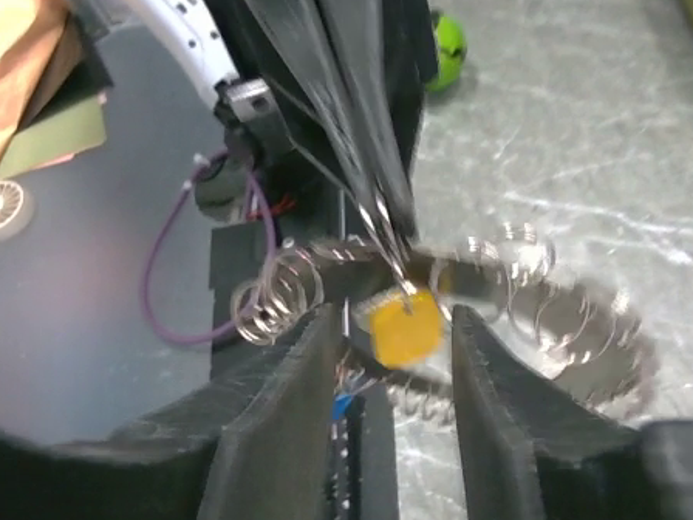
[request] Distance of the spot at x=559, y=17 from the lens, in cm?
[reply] Roughly 65.7 centimeters.
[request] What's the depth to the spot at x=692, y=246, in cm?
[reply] Roughly 50.8 centimeters.
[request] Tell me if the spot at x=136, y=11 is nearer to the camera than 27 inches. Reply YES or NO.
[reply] YES.
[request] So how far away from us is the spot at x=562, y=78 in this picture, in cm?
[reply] Roughly 61.8 centimeters.
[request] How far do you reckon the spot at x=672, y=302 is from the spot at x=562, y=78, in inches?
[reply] Roughly 10.5 inches.
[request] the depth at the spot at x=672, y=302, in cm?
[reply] Roughly 49.1 centimeters.
